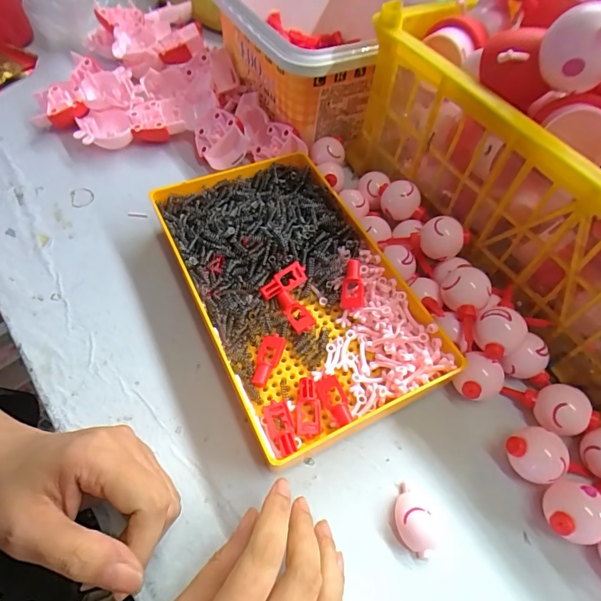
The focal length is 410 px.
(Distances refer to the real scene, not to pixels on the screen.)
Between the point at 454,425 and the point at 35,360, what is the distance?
1.005 feet

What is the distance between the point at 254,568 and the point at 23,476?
12.1 centimetres

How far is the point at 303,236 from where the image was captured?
13.31 inches

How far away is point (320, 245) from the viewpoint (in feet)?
1.108

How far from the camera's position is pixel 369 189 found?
390 millimetres

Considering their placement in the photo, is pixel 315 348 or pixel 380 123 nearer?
pixel 315 348

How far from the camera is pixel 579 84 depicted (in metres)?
0.257

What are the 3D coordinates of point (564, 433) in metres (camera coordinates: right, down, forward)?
(0.182, 0.092, 0.285)

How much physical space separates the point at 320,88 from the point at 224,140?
4.23 inches

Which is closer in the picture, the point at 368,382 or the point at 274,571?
the point at 274,571

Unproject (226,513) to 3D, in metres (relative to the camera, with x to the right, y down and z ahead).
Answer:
(-0.046, 0.132, 0.257)

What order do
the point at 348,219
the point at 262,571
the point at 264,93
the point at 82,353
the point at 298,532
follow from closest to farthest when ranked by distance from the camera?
the point at 262,571
the point at 298,532
the point at 82,353
the point at 348,219
the point at 264,93

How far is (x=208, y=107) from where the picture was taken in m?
0.439

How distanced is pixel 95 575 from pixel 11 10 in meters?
0.620

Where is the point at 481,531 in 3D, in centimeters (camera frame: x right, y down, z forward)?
(11.4, 14.5, 26.1)

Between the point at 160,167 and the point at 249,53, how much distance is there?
0.147 metres

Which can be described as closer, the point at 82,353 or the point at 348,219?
the point at 82,353

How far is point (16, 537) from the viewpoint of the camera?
18.6 cm

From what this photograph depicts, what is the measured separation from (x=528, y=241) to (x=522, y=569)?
0.223 m

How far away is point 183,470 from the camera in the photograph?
26.8 cm

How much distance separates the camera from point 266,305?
0.318 m

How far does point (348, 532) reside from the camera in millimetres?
256

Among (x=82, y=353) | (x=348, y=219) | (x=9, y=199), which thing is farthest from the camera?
(x=9, y=199)
